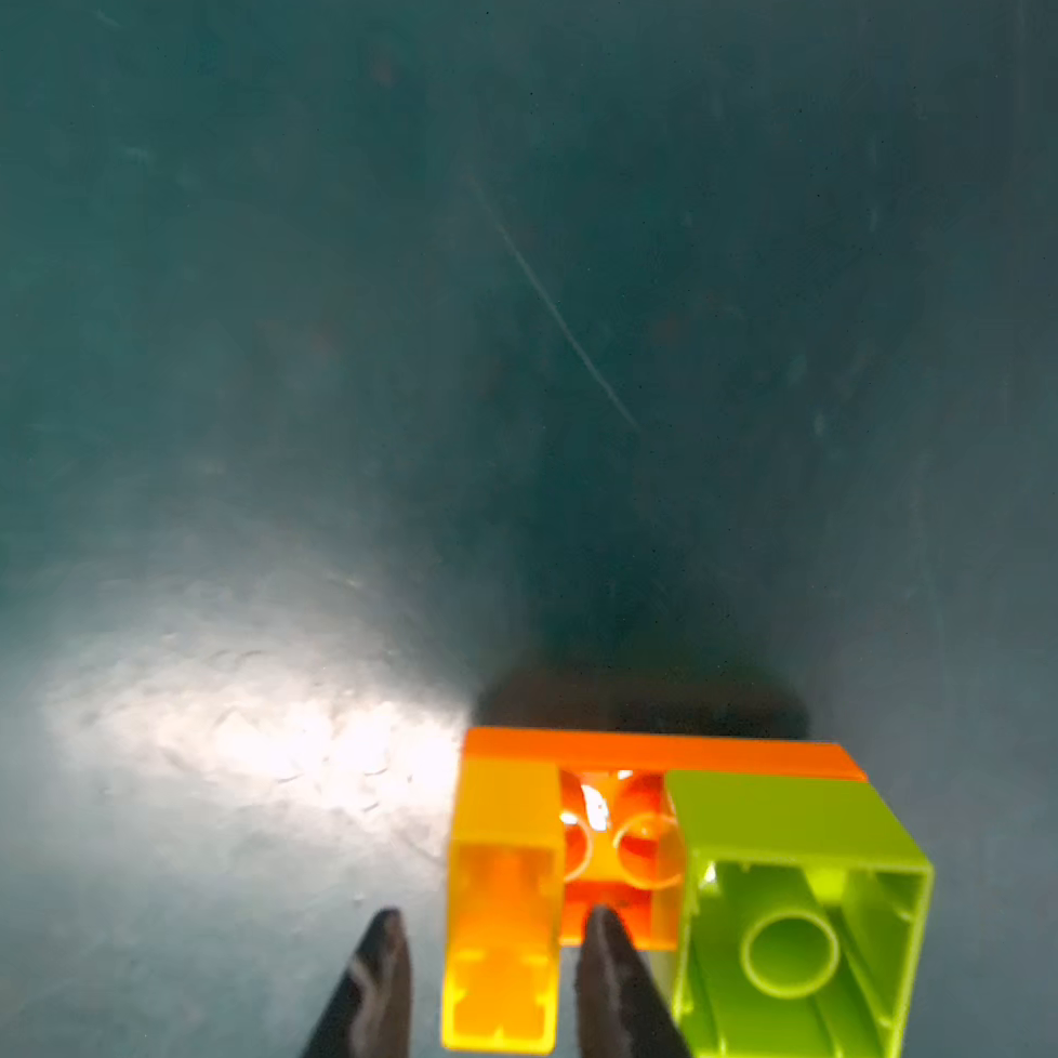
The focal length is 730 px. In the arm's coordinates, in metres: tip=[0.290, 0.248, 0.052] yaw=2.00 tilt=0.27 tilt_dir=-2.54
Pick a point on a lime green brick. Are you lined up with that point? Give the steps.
Lime green brick: at (809, 881)
Where the gripper would land: (486, 936)
Error right in the image: about 0.046 m
Error up in the image: about 0.003 m
Image right, in the arm's axes = (cos(yaw), sin(yaw)) = (cos(2.00), sin(2.00)) = (-0.416, 0.909)
Image up, in the arm's axes = (-sin(yaw), cos(yaw)) = (-0.909, -0.416)
Move = error right * image right + error up * image up = 0.046 * (-0.416, 0.909) + 0.003 * (-0.909, -0.416) = (-0.022, 0.041) m
New position = tip + move = (0.290, 0.248) + (-0.022, 0.041) = (0.268, 0.289) m
Distance to move = sqrt((-0.022)^2 + 0.041^2) = 0.047 m
Lined up (within 0.02 m)? 0.047 >= 0.02, so no
